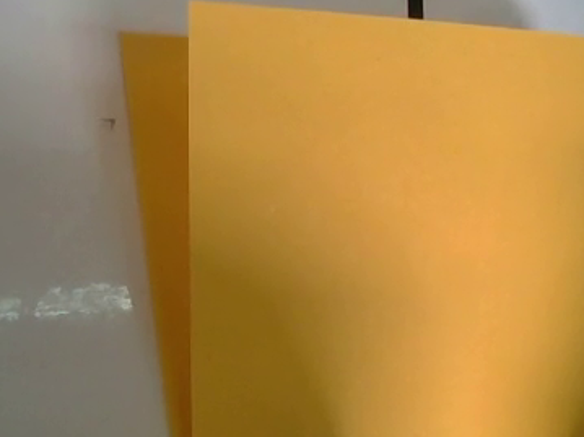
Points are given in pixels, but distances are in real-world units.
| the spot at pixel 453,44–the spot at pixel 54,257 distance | 65 mm |
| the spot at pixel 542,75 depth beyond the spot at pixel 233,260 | 23 mm |
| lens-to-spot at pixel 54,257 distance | 77 mm |
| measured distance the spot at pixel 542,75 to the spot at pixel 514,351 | 48 mm |
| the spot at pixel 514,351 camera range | 109 mm |
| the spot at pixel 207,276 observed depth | 85 mm |
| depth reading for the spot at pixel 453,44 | 99 mm |
